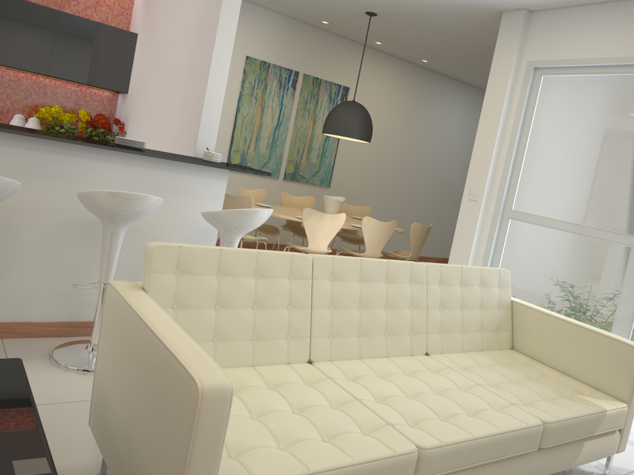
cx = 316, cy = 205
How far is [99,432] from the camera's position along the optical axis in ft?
6.70

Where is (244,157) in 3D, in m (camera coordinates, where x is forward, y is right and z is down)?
(7.32, -0.96, -0.64)

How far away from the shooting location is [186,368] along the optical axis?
1.50m

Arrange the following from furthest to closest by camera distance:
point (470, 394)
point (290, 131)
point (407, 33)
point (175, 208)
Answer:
point (290, 131) > point (407, 33) > point (175, 208) > point (470, 394)

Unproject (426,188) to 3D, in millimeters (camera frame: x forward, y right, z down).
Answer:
(9395, 1884, -278)

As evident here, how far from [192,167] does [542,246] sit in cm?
325

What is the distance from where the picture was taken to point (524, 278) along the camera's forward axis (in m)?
5.12

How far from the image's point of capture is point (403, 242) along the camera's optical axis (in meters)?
9.30

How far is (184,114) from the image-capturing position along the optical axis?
4588 millimetres

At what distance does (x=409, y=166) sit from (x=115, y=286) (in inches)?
291

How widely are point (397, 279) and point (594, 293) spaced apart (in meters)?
2.54

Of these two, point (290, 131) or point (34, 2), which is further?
point (290, 131)

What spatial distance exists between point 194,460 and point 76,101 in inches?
216

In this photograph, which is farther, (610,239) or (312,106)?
(312,106)

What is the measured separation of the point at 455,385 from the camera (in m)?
2.66

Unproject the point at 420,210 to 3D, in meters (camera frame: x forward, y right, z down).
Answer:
(9.39, 1.77, 0.09)

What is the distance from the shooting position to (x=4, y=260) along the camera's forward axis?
3132 millimetres

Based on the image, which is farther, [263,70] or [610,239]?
[263,70]

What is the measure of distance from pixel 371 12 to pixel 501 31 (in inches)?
63.6

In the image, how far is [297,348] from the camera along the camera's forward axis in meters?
2.49

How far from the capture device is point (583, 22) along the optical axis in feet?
16.0

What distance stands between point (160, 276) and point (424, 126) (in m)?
7.52

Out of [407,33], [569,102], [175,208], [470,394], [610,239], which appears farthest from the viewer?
[407,33]
